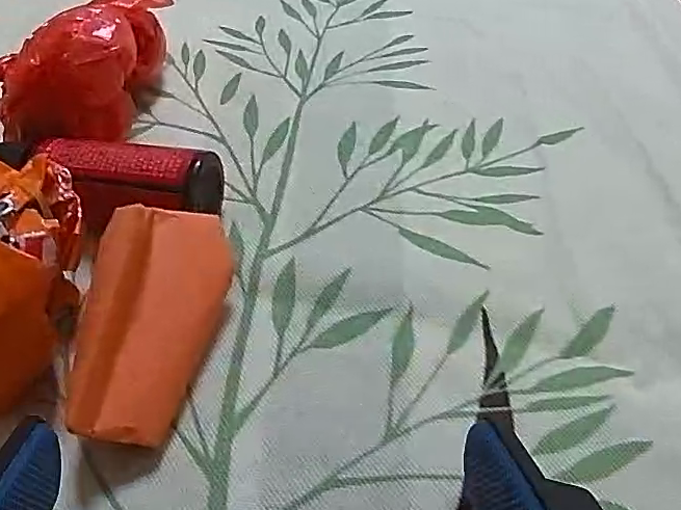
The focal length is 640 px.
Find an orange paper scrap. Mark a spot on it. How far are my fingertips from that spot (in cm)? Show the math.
Where the fingertips would meet: at (269, 438), depth ≈ 12.9 cm
Orange paper scrap: at (160, 282), depth ≈ 13.7 cm
Ahead = object depth - fingertip depth = 13.7 - 12.9 = 0.8 cm
Right of the fingertips ≈ -2.3 cm
Down from the fingertips ≈ -3.2 cm
Straight-line distance = √(ahead² + right² + down²) = √(0.8² + (-2.3)² + (-3.2)²) = 4.0 cm
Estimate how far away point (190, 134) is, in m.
0.205
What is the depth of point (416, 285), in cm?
15.8
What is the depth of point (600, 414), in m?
0.129
